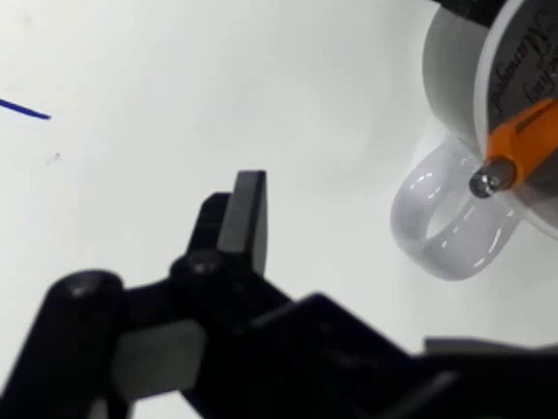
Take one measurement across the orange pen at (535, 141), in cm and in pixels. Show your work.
True span ≈ 1.4 cm
Edge pixels: (514, 119), (548, 155)
Apparent span = √((548 - 514)² + (155 - 119)²) = 50 px
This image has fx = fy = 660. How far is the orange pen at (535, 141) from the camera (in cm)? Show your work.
Distance from the camera = focal length × true span / apparent span = 660 × 1.4 / 50 = 18.5 cm
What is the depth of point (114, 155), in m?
0.28
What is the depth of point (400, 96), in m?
0.27
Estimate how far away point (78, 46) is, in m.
0.27
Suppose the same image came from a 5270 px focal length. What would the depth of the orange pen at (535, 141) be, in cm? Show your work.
Distance from the camera = focal length × true span / apparent span = 5270 × 1.4 / 50 = 147.6 cm
